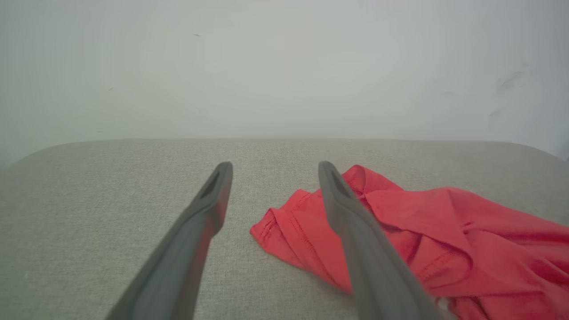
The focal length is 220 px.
how far is point [440, 246] from point [418, 155] in real life Answer: 26.7 centimetres
how far is point [491, 166] from point [336, 135] in real life Answer: 33.3 centimetres
how far is point [350, 93] from point [199, 44] in real life Answer: 37.1 centimetres
I'd like to know which is nearer the camera: point [418, 155] or point [199, 44]. Answer: point [418, 155]
